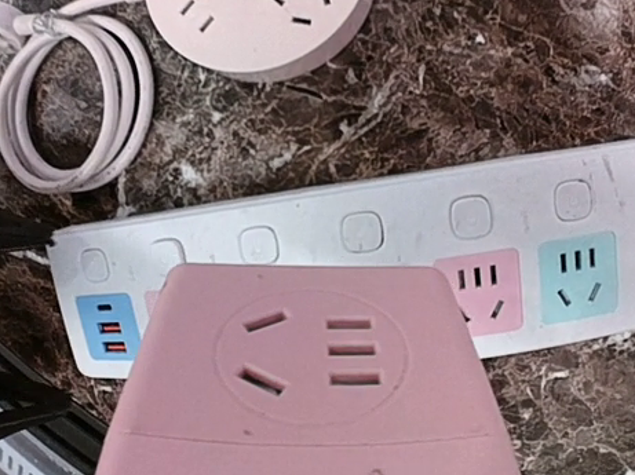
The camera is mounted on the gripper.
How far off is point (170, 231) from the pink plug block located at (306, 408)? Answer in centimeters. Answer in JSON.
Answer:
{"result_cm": 14.6}
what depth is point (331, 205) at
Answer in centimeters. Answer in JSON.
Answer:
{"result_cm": 18.1}
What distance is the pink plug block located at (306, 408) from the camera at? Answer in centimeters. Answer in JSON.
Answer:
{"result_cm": 6.4}
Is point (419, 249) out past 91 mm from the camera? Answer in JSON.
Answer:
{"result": true}
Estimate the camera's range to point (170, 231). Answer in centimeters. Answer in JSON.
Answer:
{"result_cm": 19.5}
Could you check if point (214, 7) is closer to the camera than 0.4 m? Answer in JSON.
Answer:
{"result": true}
